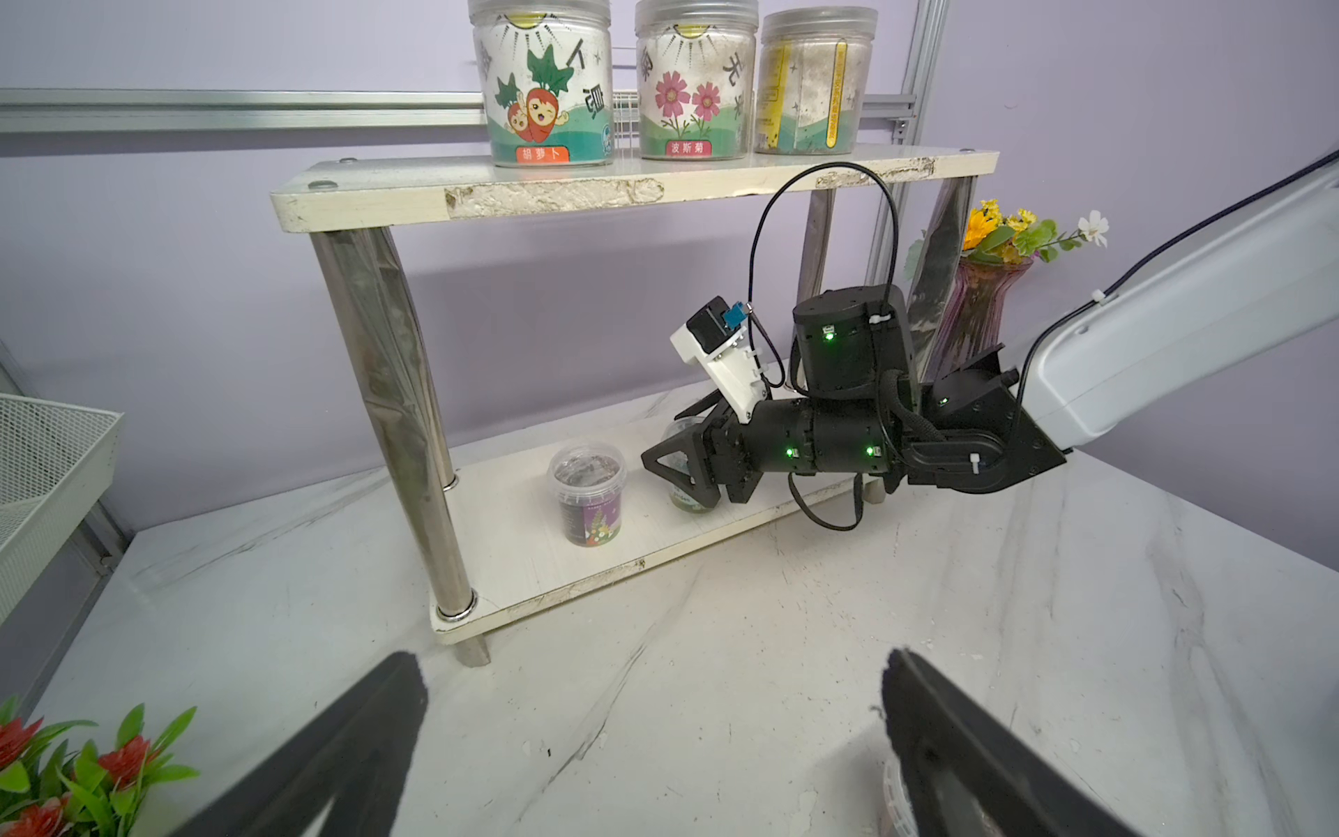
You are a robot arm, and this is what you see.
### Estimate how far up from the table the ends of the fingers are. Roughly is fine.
Roughly 11 inches.

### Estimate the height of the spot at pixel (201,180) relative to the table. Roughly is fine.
Roughly 13 inches.

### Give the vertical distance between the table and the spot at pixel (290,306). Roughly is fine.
Roughly 8 inches.

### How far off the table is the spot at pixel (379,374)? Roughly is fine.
Roughly 10 inches.

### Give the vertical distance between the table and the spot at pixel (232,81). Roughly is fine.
Roughly 16 inches.

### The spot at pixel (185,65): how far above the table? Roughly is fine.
Roughly 16 inches.

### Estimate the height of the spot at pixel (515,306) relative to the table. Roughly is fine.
Roughly 6 inches.

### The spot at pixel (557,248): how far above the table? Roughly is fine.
Roughly 9 inches.

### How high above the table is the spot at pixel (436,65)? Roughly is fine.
Roughly 16 inches.

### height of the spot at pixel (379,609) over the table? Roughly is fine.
Roughly 0 inches.

